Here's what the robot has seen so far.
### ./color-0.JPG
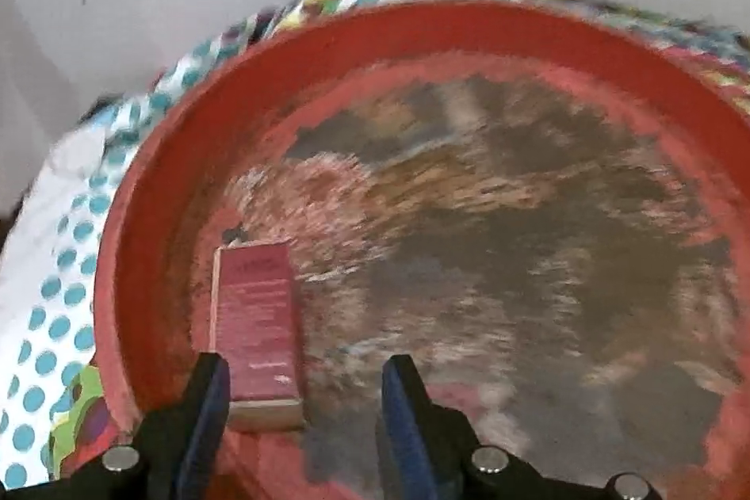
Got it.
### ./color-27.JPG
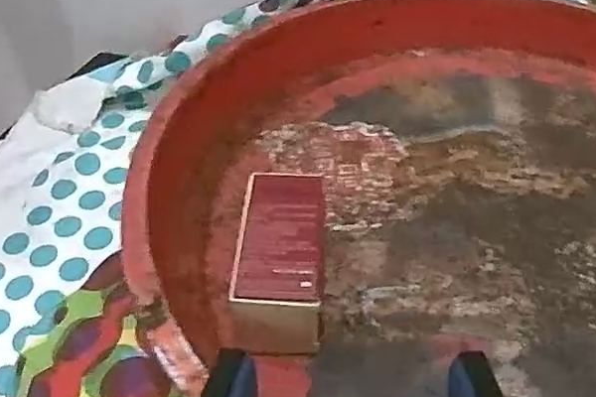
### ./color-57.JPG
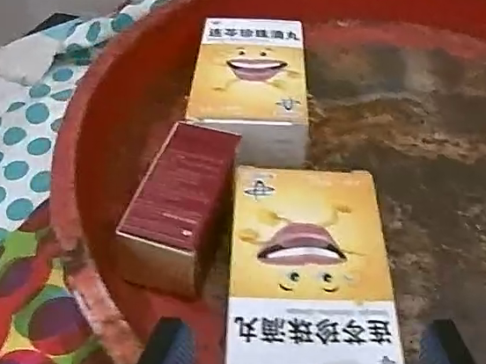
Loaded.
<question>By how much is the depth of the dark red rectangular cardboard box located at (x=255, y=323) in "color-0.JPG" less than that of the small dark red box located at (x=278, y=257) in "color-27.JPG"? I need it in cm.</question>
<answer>3.9 cm</answer>
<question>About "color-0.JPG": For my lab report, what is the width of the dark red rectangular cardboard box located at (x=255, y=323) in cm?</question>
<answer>3.1 cm</answer>
